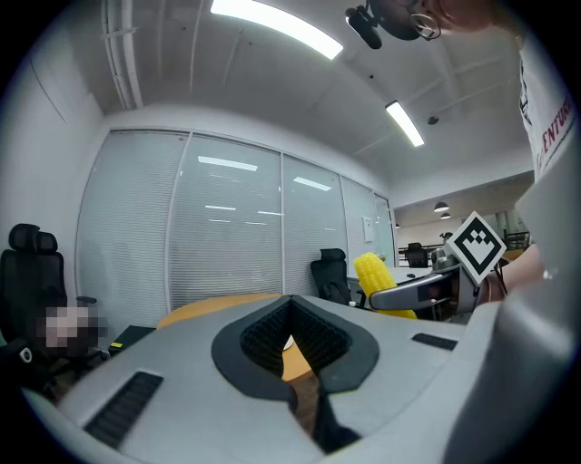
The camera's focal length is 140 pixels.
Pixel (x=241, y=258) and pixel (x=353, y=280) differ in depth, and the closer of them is pixel (x=241, y=258).
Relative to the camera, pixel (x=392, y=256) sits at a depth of 2.84 metres.
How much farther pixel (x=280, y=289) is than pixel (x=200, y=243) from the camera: 0.29 metres.
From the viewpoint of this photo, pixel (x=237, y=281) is 1.18 metres away.
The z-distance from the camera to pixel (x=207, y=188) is 1.16 metres.
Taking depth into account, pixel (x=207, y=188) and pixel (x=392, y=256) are 3.81 metres apart.
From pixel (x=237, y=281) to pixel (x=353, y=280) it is 1.41 metres.
